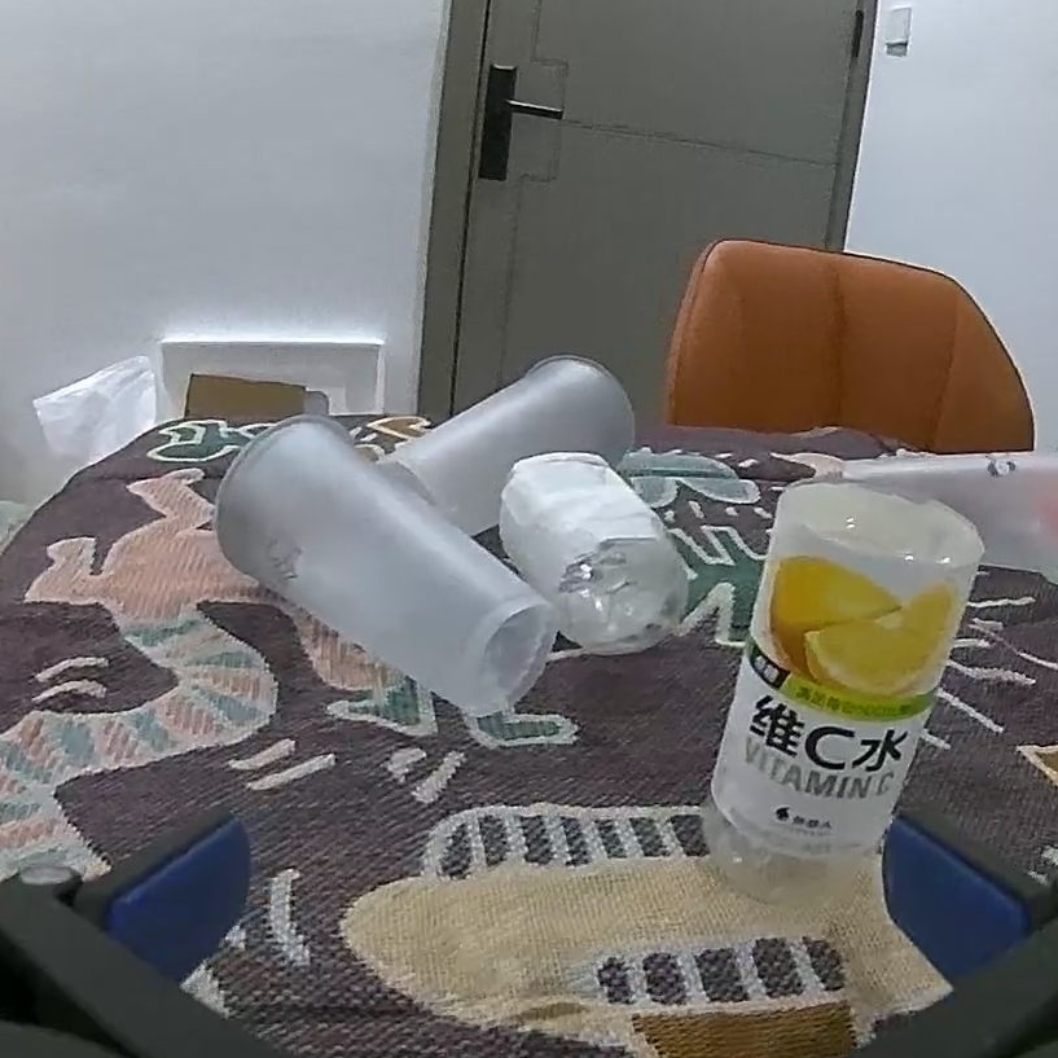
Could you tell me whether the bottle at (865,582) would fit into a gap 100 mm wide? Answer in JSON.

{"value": true}

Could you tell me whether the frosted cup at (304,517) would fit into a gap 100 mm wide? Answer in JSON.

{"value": true}

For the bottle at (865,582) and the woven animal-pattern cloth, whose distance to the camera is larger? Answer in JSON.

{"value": "woven animal-pattern cloth"}

